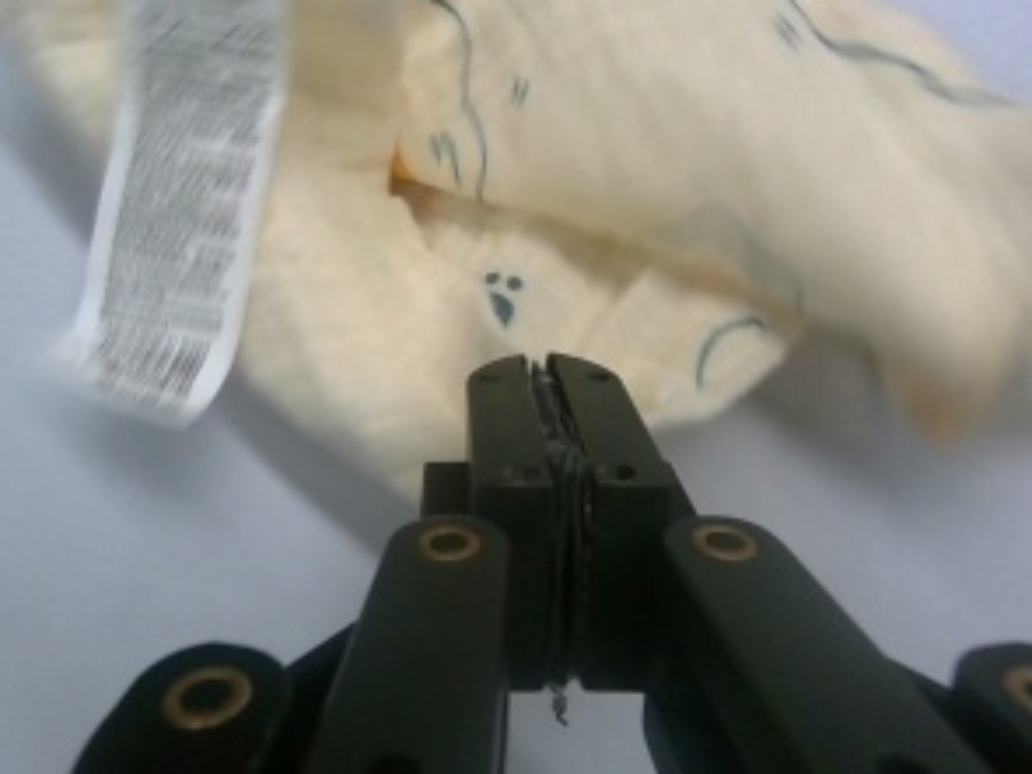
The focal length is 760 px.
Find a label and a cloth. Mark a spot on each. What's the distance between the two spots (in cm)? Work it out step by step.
Label: pixel (176, 180), depth ≈ 15.4 cm
Cloth: pixel (641, 180), depth ≈ 16.5 cm
Difference in the image plane ≈ 9.7 cm
Depth difference = 16.5 - 15.4 = 1.1 cm
Distance = √(difference in the image plane² + depth difference²) = √(9.7² + 1.1²) = 9.8 cm
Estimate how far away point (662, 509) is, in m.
0.078
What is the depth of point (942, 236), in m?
0.146
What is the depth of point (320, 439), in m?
0.156
